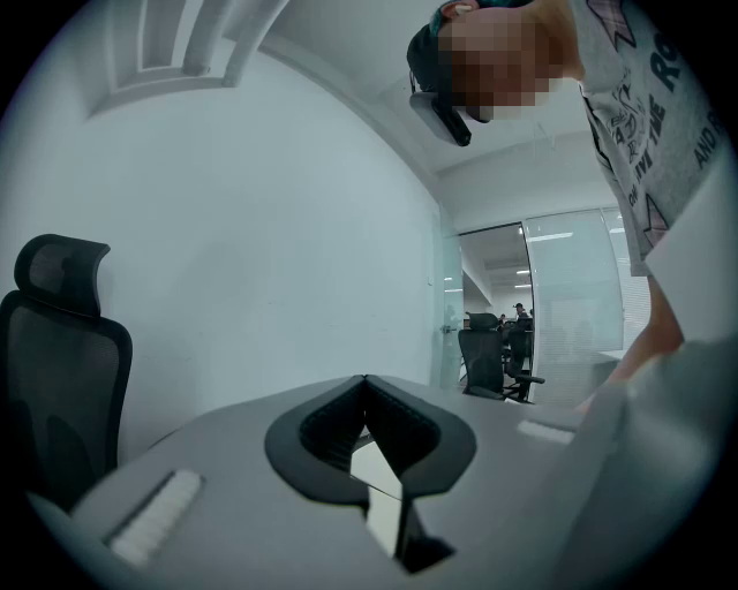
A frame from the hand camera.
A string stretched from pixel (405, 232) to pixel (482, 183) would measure 2.1m.
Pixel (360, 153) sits 1.0m from the camera.
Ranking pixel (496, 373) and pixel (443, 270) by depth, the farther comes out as pixel (443, 270).
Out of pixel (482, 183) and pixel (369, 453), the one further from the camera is pixel (482, 183).
